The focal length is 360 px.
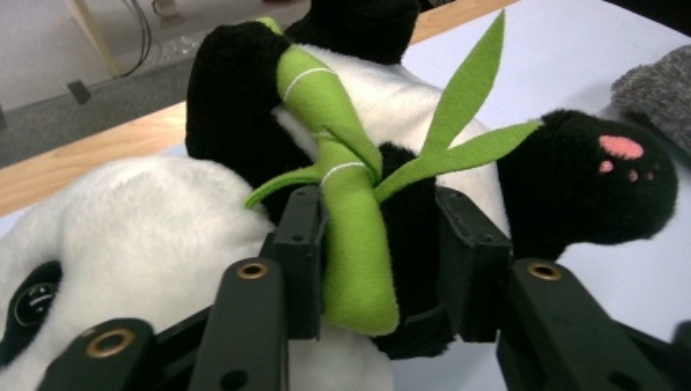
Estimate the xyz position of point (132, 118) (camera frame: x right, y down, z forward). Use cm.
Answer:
(-72.3, -26.4, 119.4)

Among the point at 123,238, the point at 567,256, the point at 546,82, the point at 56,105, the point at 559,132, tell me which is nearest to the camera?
the point at 123,238

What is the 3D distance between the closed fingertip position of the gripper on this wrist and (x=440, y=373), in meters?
0.106

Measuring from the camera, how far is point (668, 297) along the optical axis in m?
0.201

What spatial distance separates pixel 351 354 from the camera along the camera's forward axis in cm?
8.7

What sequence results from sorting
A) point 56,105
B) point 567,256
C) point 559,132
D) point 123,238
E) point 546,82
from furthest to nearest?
1. point 56,105
2. point 546,82
3. point 567,256
4. point 559,132
5. point 123,238

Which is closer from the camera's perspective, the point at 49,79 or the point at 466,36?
the point at 466,36

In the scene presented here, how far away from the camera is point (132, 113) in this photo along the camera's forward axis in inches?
47.60

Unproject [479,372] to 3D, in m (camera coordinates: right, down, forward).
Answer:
(0.066, 0.087, 0.173)

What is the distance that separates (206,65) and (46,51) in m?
1.693

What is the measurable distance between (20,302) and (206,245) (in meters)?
0.049

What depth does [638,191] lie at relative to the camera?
0.098m

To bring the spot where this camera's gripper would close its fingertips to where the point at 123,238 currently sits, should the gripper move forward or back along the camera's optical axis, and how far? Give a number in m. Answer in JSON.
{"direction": "back", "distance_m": 0.028}

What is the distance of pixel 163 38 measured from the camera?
1.445 meters

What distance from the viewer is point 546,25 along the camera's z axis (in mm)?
385

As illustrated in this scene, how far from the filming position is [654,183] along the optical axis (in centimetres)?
9.9

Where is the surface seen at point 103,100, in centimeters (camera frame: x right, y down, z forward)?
(-85.5, -33.8, 123.8)

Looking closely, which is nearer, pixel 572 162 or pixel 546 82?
pixel 572 162

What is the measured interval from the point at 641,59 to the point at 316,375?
44.8 cm

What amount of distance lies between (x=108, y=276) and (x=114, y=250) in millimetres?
13

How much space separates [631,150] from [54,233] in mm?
158

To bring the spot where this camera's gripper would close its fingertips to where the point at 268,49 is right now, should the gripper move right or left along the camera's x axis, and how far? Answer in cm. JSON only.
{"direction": "left", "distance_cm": 3.5}

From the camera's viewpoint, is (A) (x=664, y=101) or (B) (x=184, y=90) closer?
(A) (x=664, y=101)

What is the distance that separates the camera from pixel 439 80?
1.036 feet

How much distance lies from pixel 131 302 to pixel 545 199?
0.115 meters

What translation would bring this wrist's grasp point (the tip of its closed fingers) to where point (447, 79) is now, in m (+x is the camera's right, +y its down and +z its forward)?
(0.082, -0.113, 0.204)

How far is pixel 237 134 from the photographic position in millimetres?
124
